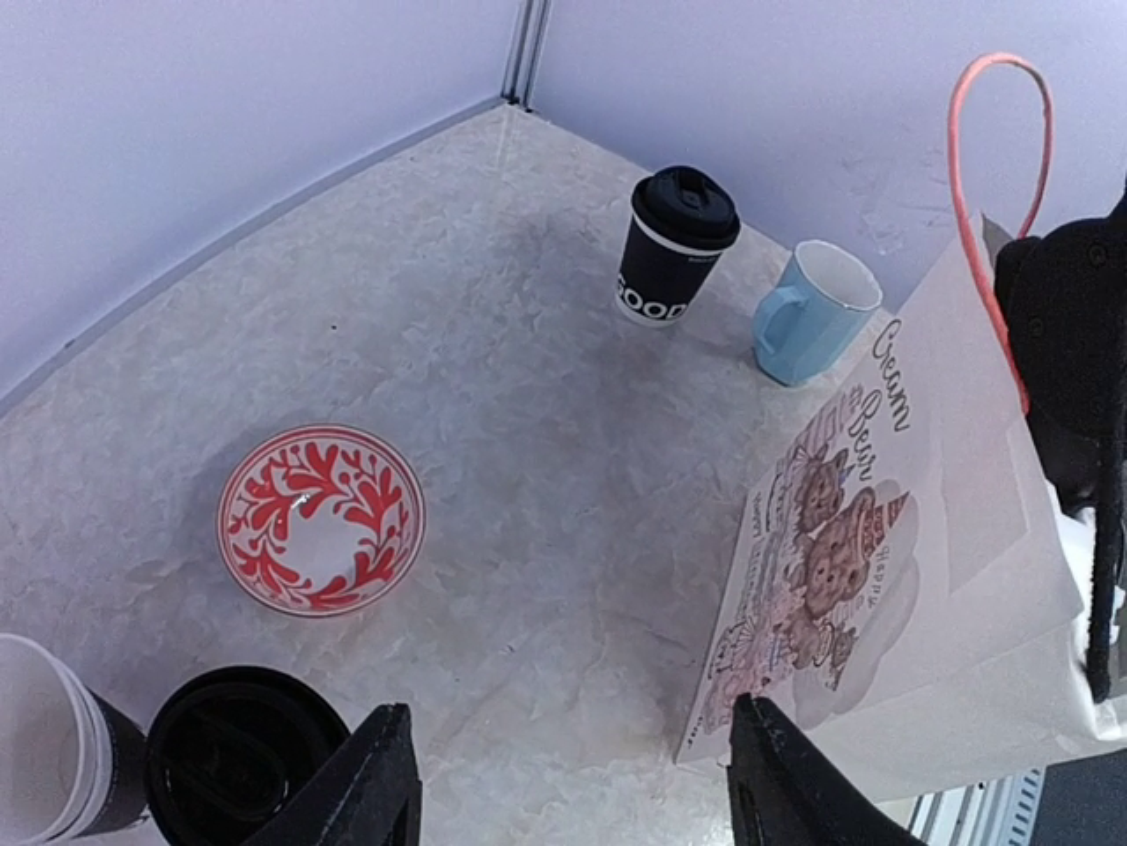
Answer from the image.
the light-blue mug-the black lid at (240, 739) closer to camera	the black lid
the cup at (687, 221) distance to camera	438 millimetres
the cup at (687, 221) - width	72 millimetres
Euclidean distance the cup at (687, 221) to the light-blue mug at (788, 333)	125 millimetres
